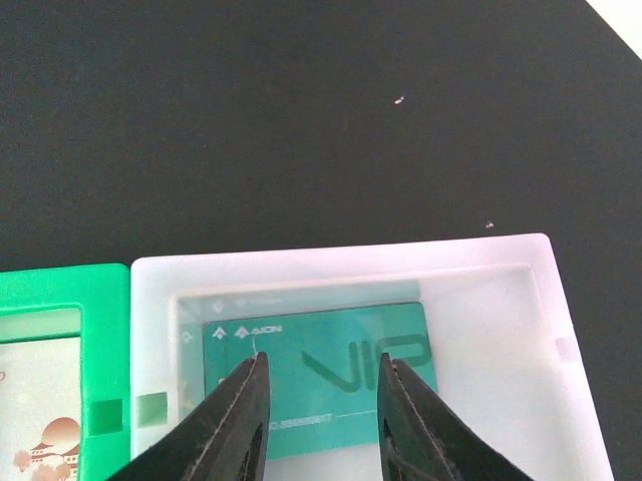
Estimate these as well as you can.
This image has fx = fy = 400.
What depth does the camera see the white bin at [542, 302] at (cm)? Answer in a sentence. From the viewpoint of this photo, the white bin at [542, 302] is 11.7 cm away.
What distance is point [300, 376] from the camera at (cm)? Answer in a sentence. Point [300, 376] is at a depth of 16.2 cm.
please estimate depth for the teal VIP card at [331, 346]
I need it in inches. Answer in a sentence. The z-distance from the camera to the teal VIP card at [331, 346] is 6.6 in.
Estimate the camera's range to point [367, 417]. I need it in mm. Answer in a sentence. Point [367, 417] appears at a camera distance of 165 mm.
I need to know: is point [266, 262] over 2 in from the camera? Yes
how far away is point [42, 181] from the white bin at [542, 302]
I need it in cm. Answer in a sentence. A string stretched from the white bin at [542, 302] to point [42, 181] would measure 20.7 cm.
